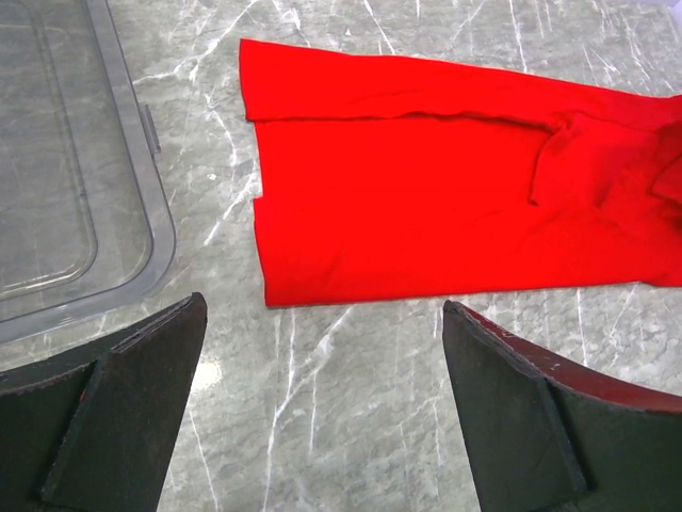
**Depth of the point at (x=74, y=232) from the viewer? Measure in mm. Roughly is fine.**
326 millimetres

**Can you tell how far the point at (x=283, y=200) is from the camera? Measure in mm. Roughly is fine.**
378 millimetres

**From this vantage point, how far off is the point at (x=669, y=283)? Measure in mm. Roughly is fine.**
457 millimetres

**From the camera, how far is the point at (x=404, y=147)? Measure in mm. Roughly is fine.**
434 millimetres

**Camera-to-point at (x=94, y=258) range? Measure in mm. Roughly is fine.**
323 millimetres

